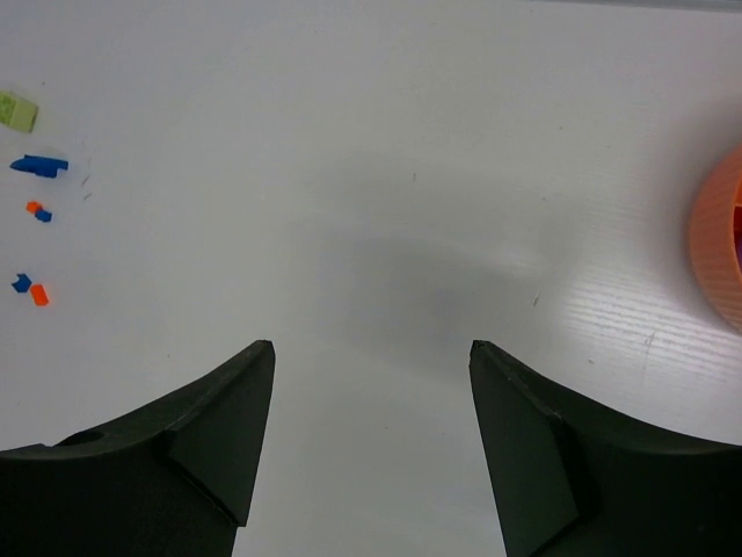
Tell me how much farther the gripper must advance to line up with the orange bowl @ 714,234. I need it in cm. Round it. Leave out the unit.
9
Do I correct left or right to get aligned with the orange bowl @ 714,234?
right
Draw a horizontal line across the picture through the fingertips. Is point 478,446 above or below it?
below
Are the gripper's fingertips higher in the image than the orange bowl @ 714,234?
no
